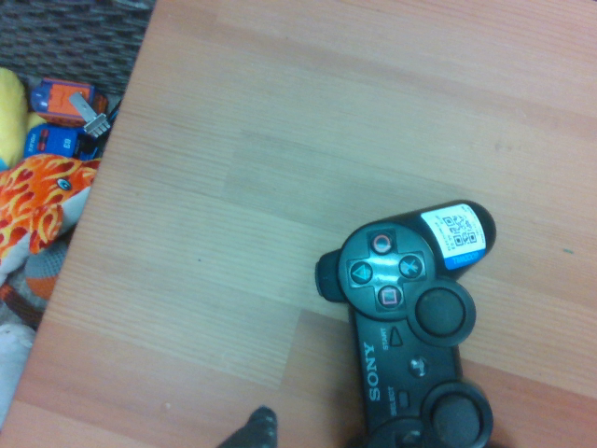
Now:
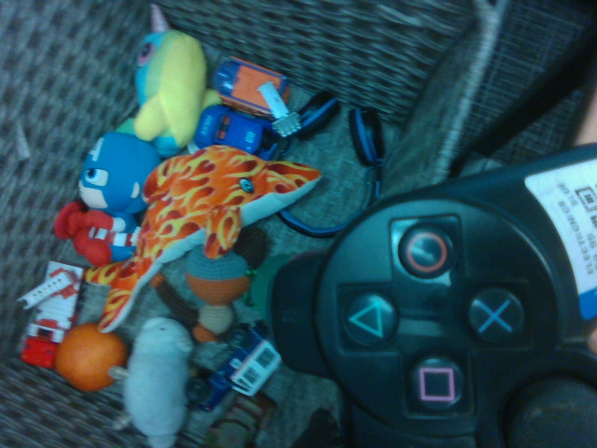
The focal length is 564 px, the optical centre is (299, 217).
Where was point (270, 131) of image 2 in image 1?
[84, 134]
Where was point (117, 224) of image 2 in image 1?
out of view
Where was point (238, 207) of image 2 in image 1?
[58, 205]
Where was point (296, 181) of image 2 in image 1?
hidden
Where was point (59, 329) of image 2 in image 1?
out of view
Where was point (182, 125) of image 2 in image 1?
[5, 146]
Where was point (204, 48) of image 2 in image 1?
[24, 77]
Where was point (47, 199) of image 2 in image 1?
out of view
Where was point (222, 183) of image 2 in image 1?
[41, 186]
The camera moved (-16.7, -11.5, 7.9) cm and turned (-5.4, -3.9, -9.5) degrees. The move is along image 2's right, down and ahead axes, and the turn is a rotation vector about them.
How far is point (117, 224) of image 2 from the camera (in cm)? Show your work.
In image 1: out of view, so can't triangulate
Estimated depth ~ 68.4 cm
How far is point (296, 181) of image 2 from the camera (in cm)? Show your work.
In image 1: hidden, so can't triangulate
Estimated depth ~ 63.9 cm
